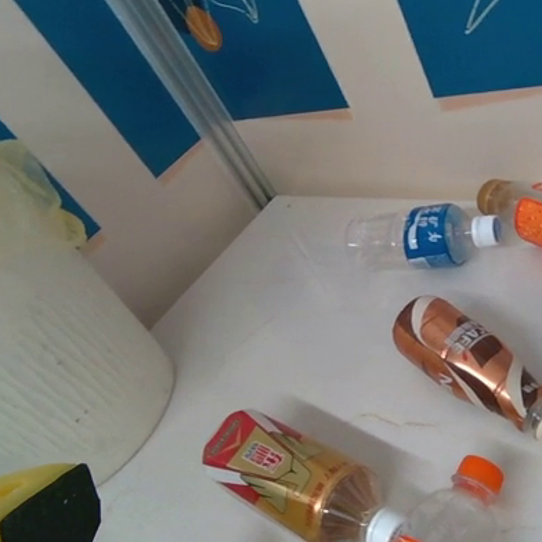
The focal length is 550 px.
**If the image were cropped to keep only x >= width / 2, would the brown-labelled bottle located at [445, 343] be cut out?**
no

**In which direction, rightward or leftward from the camera, would a sideways sweep of the brown-labelled bottle located at [445, 343] bring it into contact with the brown bottle located at [295, 479]?**
leftward

**Which of the brown bottle located at [295, 479] or the brown-labelled bottle located at [445, 343] has the larger y coordinate if y increases upward in the image?**
the brown-labelled bottle

